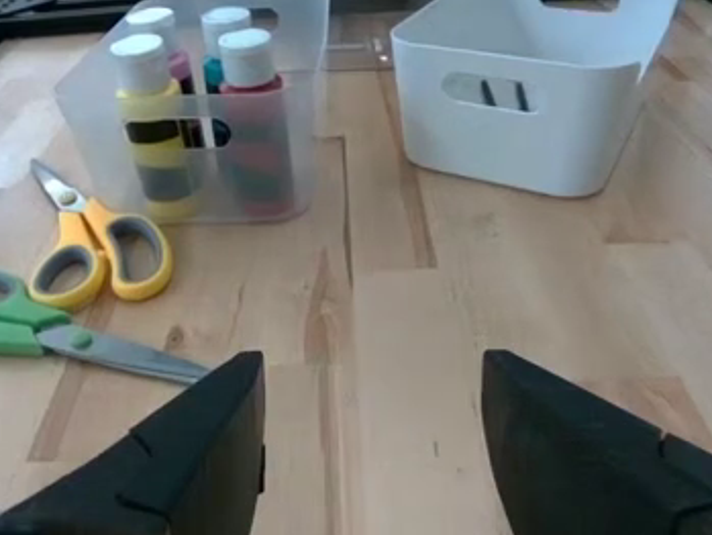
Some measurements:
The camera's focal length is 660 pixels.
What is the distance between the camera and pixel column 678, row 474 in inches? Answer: About 2.7 in.
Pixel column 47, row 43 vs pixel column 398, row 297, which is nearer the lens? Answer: Pixel column 398, row 297.
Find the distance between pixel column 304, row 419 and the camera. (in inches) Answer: About 10.4 in.
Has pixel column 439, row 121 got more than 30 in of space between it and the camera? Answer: No.
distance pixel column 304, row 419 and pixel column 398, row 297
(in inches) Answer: About 3.4 in.
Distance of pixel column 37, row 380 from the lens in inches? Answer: About 11.2 in.
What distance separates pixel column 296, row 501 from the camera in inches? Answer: About 9.3 in.
